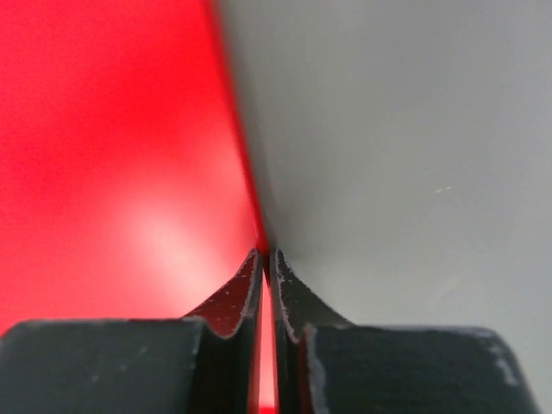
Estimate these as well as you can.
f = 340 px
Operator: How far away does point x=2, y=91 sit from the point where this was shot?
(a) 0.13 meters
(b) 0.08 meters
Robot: (a)
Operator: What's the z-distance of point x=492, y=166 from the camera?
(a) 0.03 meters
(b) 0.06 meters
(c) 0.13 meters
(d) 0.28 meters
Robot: (c)
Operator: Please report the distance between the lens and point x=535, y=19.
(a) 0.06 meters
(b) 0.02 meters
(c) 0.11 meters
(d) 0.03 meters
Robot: (c)
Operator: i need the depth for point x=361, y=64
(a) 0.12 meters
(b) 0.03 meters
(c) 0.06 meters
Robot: (a)
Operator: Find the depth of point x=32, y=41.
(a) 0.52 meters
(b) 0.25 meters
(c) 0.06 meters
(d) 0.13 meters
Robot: (d)
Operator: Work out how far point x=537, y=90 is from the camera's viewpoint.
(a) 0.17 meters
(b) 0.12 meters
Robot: (b)
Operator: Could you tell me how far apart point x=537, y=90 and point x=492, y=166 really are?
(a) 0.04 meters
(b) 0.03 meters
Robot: (b)
